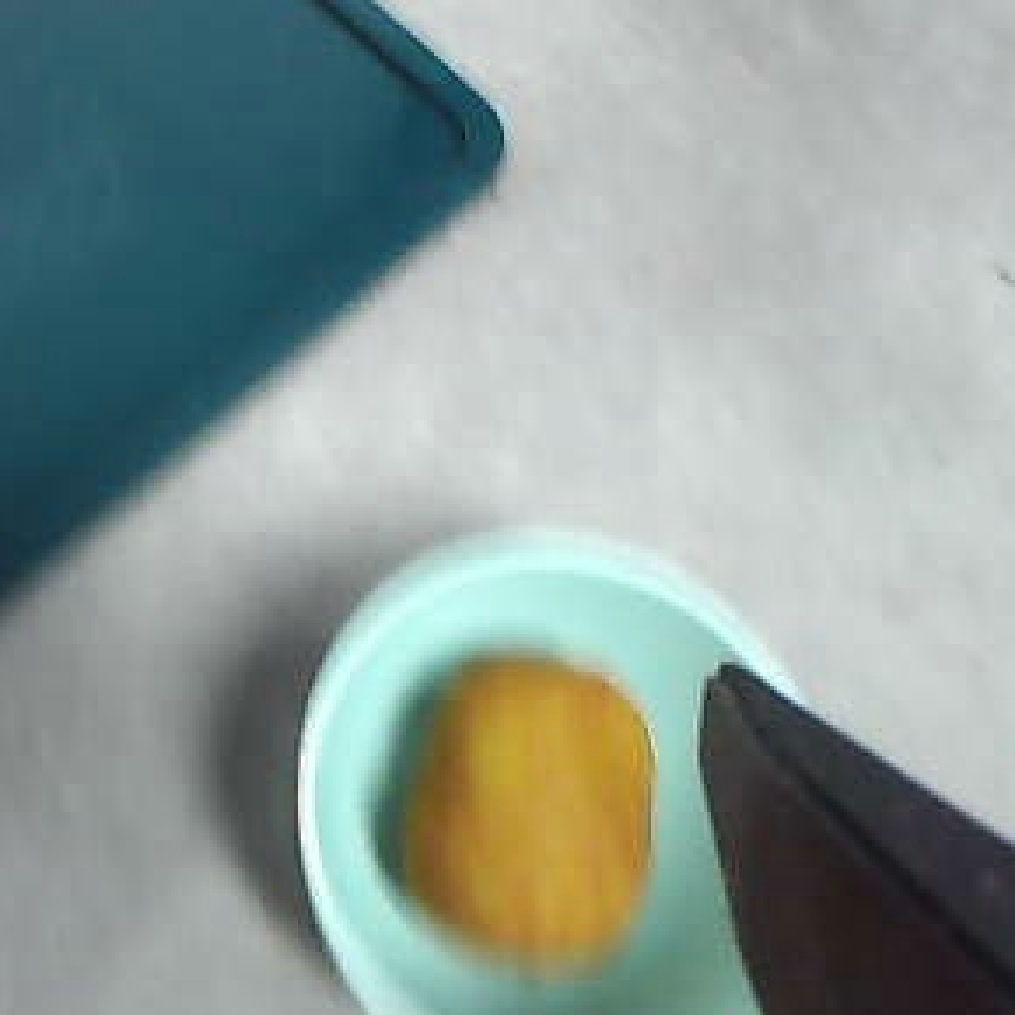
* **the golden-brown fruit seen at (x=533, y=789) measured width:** 53 millimetres
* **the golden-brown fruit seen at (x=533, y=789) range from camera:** 347 millimetres
